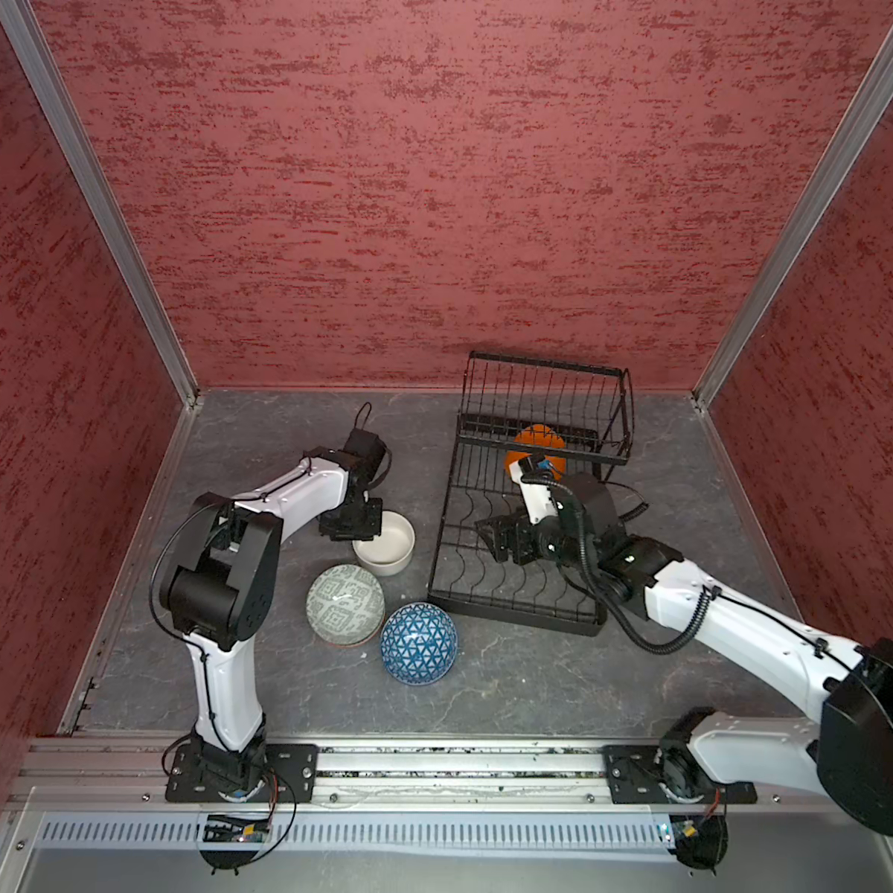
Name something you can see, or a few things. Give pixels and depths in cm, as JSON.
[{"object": "green patterned ceramic bowl", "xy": [347, 604], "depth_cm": 87.0}, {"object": "blue patterned ceramic bowl", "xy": [419, 642], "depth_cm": 84.5}]
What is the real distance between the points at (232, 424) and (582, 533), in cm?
83.3
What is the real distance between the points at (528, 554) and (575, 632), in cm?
22.8
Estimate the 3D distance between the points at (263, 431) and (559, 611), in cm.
71.0
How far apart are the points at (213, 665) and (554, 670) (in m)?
0.530
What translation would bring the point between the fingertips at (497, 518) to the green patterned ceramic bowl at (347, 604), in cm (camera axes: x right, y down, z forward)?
-23.8, 14.4, 3.3
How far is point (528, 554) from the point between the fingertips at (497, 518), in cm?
10.5
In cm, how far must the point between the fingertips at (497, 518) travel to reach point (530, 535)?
10.6
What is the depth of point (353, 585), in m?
0.873
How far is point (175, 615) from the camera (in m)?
0.533
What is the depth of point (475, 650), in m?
0.868
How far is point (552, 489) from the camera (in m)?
0.663
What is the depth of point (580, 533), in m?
0.628
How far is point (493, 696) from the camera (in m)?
0.823
